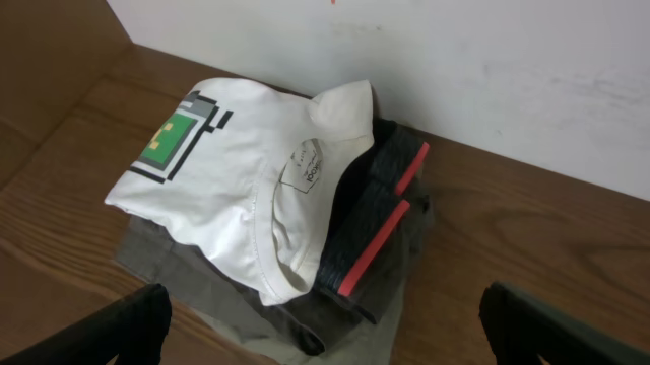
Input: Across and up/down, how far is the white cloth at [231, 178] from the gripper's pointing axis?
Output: 3.7 in left, 2.5 in down
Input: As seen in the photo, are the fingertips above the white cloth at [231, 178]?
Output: no
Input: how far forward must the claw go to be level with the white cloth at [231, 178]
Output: 8.5 in
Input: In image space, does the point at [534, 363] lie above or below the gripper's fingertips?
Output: below
